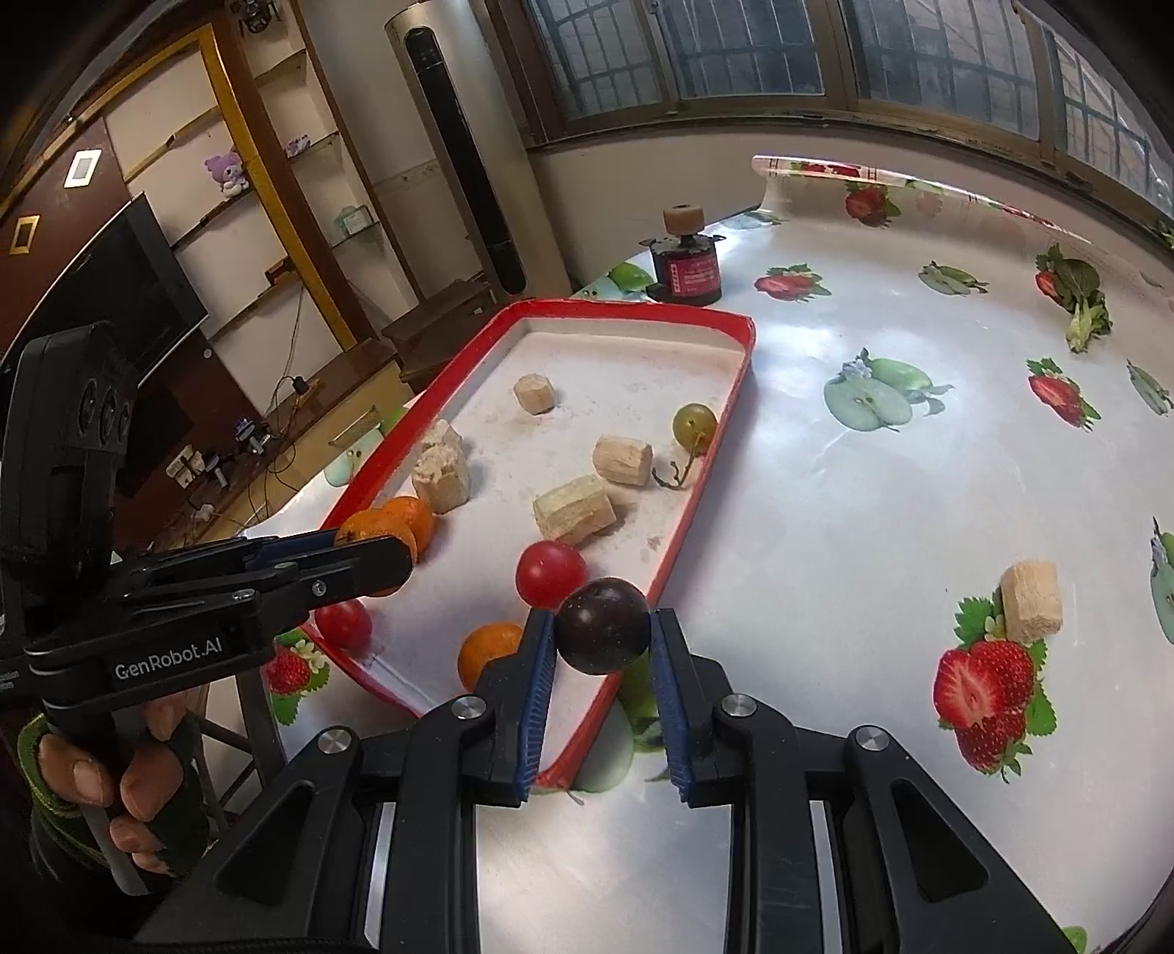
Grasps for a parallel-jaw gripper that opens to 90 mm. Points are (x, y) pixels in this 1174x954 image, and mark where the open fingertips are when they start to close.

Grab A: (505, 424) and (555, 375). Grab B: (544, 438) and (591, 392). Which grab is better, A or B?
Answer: A

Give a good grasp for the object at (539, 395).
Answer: [[507, 413], [569, 387]]

